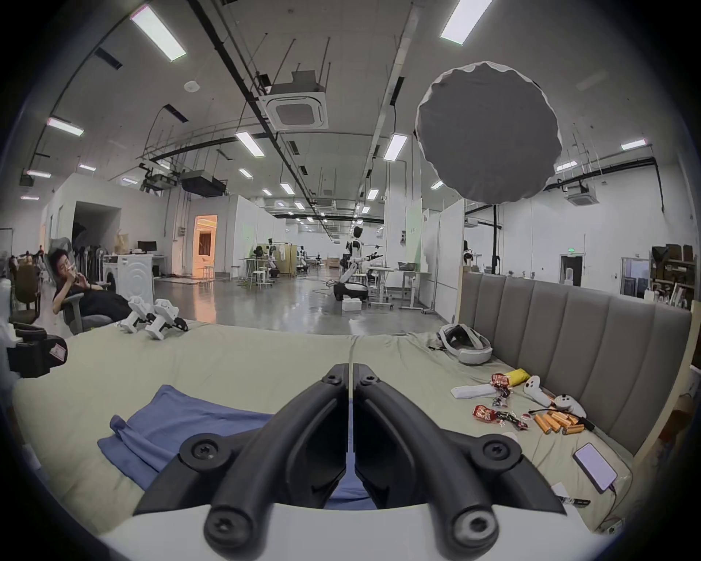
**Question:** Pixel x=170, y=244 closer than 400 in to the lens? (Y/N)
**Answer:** Y

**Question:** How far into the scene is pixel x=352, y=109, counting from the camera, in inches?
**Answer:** 162.1 in

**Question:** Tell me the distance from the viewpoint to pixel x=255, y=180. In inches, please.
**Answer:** 264.9 in

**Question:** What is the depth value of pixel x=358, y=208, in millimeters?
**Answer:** 7470 mm

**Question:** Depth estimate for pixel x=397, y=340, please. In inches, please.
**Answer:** 38.1 in

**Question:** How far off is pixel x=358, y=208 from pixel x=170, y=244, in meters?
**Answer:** 6.946 m

